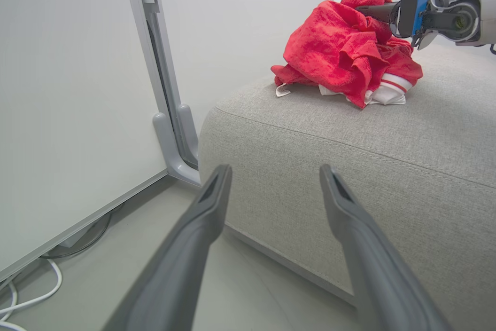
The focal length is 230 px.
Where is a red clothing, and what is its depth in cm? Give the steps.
Position in the image: (348, 49)
Endpoints: (284, 50), (412, 50)
Span in the image = 412 − 284 = 128 px
Real span ≈ 17.3 cm
Depth = focal length × real span ÷ span in the image = 230 × 17.3 ÷ 128 = 31.1 cm
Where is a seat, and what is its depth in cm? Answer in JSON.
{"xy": [405, 147], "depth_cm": 25.2}
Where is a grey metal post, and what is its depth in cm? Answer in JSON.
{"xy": [170, 109], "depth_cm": 63.9}
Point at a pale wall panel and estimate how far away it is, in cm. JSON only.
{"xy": [52, 109], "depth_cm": 40.6}
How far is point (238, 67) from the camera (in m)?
0.813
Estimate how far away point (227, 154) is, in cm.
36.1
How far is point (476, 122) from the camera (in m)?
0.267
